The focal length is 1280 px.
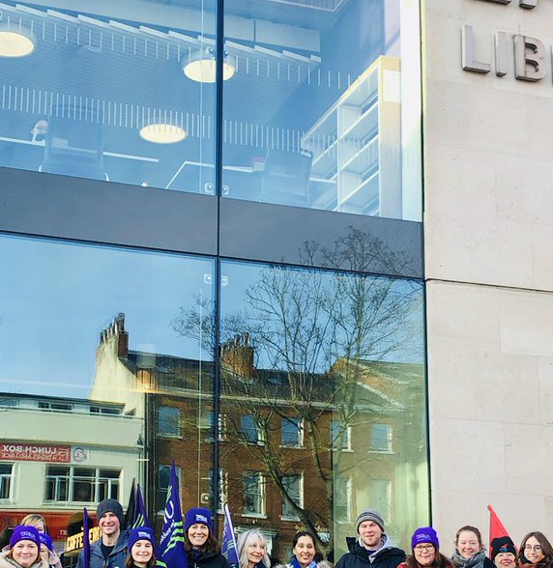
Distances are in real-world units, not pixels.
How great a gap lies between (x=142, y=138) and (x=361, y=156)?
2.18 metres

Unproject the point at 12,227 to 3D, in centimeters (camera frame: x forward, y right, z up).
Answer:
(1098, -227, 49)

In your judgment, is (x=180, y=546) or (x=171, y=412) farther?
(x=171, y=412)

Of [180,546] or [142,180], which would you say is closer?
[180,546]

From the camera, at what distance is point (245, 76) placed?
12.3 metres

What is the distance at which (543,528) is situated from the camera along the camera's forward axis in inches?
471

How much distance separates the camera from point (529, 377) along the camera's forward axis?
12282mm

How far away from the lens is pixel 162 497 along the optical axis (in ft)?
35.2

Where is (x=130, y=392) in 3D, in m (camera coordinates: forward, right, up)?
(10.99, -1.26, -0.94)

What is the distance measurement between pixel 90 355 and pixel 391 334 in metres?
2.90

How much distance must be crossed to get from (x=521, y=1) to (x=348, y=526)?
226 inches

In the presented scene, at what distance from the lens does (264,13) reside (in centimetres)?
1256

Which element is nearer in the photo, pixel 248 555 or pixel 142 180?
pixel 248 555

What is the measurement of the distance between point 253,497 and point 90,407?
5.41ft

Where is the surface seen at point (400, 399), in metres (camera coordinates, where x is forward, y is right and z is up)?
(11.91, 1.16, -1.08)

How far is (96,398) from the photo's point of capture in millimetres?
10806

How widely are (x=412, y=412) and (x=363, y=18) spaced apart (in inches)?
156

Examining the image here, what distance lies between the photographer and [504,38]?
13.2m

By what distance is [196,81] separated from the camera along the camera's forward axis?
12116 millimetres

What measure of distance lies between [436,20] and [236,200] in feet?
9.50

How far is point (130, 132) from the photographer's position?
11.7 m
